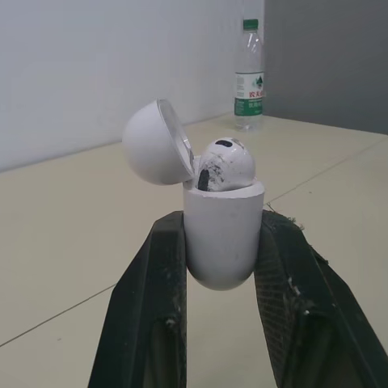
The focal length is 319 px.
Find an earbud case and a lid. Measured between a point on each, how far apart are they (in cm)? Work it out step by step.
Earbud case: at (223, 235), depth ≈ 7.6 cm
Lid: at (153, 142), depth ≈ 7.2 cm
Gap in the image plane ≈ 2.7 cm
Depth gap = 7.6 − 7.2 = 0.4 cm
Straight-line distance = √(gap in the image plane² + depth gap²) = √(2.7² + 0.4²) = 2.7 cm
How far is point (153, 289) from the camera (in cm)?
6.3
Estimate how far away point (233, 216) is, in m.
0.075
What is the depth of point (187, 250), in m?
0.083
